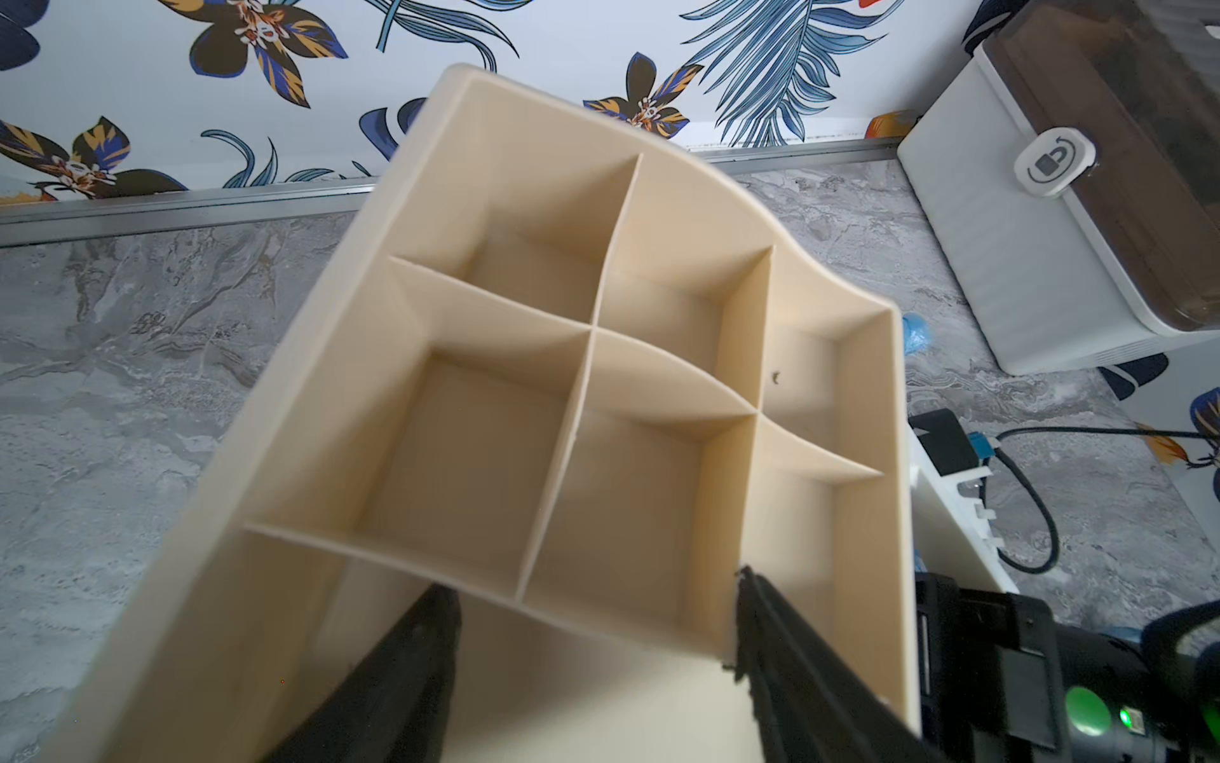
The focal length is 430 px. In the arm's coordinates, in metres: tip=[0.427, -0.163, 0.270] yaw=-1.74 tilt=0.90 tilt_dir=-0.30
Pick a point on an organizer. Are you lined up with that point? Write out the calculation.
Organizer: at (641, 390)
Spot straight below the gripper: (545, 575)
Offset right in the image ≈ 0.011 m
Offset up in the image ≈ 0.048 m
Image right, in the arm's axes = (cos(yaw), sin(yaw)) = (cos(-1.74), sin(-1.74)) = (-0.168, -0.986)
Image up, in the arm's axes = (-sin(yaw), cos(yaw)) = (0.986, -0.168)
Move = offset right * image right + offset up * image up = 0.011 * (-0.168, -0.986) + 0.048 * (0.986, -0.168) = (0.045, -0.019) m
New position = tip + move = (0.427, -0.163) + (0.045, -0.019) = (0.472, -0.182) m
Distance to move = sqrt(0.045^2 + (-0.019)^2) = 0.049 m
Lined up (within 0.02 m)? 0.049 >= 0.02, so no
